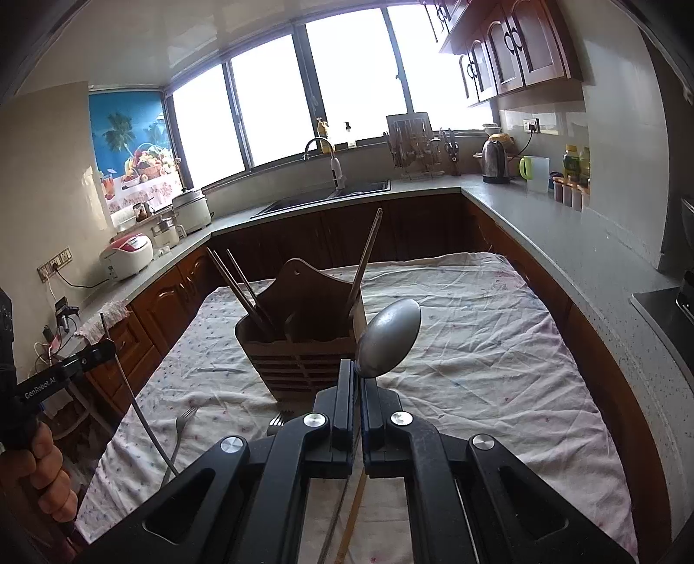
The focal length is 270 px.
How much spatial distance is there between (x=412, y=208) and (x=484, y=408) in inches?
43.01

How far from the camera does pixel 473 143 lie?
4.531 feet

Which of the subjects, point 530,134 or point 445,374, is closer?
point 445,374

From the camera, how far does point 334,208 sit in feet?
4.15

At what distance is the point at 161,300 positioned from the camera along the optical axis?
104.3 centimetres

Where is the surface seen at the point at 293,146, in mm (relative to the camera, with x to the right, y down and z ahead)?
(-455, -1163, 1786)

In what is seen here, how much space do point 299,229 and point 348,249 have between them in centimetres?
28.1

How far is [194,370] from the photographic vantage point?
44.6 cm

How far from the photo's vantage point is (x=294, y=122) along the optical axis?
66.24 inches

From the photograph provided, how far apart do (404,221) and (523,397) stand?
1.10m

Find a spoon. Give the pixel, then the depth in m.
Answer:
(391, 338), 0.101 m

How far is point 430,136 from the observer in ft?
4.39

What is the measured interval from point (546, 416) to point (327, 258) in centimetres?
130.1

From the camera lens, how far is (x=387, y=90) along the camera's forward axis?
147.1cm

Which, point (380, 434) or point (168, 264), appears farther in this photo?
point (168, 264)

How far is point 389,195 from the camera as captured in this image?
1191 millimetres

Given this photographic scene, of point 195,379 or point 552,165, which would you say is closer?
point 195,379

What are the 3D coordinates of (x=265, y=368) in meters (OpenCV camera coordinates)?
(-0.111, 0.090, 0.322)
